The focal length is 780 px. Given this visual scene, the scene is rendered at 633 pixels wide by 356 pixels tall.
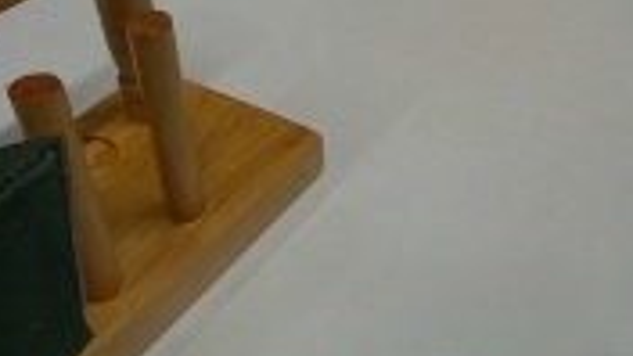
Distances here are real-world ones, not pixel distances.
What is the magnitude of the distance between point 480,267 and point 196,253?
73 millimetres

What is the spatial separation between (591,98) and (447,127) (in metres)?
0.052

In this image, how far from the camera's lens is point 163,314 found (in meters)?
0.194

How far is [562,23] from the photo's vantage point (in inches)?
11.43

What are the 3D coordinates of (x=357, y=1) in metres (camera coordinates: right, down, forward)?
(0.017, -0.071, 0.311)

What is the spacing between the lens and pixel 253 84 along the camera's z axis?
273 mm

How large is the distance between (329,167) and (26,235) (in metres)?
0.165

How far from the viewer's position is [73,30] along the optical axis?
1.003ft

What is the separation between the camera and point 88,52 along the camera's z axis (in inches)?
11.57

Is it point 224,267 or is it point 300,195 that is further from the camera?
point 300,195

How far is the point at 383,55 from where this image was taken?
0.281 meters

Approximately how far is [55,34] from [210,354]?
0.166 metres

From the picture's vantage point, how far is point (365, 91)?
266 millimetres

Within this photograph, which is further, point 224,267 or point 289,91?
point 289,91

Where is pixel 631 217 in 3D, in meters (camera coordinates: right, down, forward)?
(0.089, 0.011, 0.214)

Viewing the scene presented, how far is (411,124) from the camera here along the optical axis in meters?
0.252

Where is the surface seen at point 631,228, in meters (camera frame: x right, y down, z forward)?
(0.088, 0.014, 0.211)

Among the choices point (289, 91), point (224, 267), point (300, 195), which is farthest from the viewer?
point (289, 91)

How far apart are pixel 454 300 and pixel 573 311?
0.030 meters

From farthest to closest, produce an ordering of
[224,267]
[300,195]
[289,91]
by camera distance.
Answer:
[289,91]
[300,195]
[224,267]

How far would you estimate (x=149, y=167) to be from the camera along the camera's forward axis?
0.221 meters

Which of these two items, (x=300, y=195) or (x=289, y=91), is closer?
(x=300, y=195)

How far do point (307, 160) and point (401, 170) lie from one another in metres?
0.030
